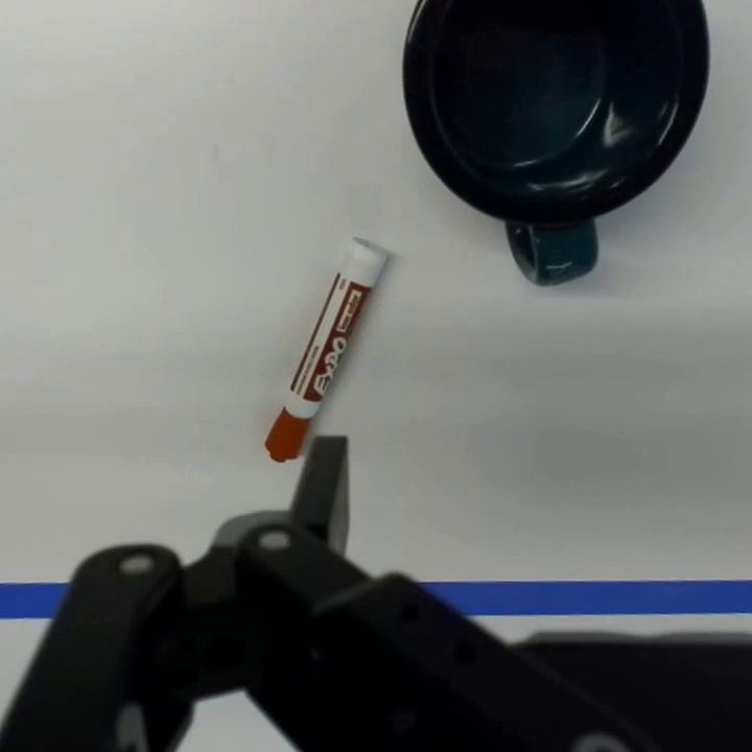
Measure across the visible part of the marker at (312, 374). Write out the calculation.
True span ~ 12.3 cm
Endpoints: (274, 459), (372, 243)
Span in the image = sqrt((372 - 274)**2 + (459 - 243)**2) = 237 px
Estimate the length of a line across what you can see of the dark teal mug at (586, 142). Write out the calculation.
True span ~ 9.3 cm
Endpoints: (418, 142), (684, 142)
Span in the image = 684 - 418 = 266 px
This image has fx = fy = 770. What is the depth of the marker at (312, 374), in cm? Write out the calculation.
Distance = focal length * true span / span in the image = 770 * 12.3 / 237 = 40.0 cm
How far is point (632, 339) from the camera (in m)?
0.390
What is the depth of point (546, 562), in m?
0.439
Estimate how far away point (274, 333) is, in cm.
37.9
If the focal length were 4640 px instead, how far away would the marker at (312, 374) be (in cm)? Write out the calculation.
Distance = focal length * true span / span in the image = 4640 * 12.3 / 237 = 240.8 cm
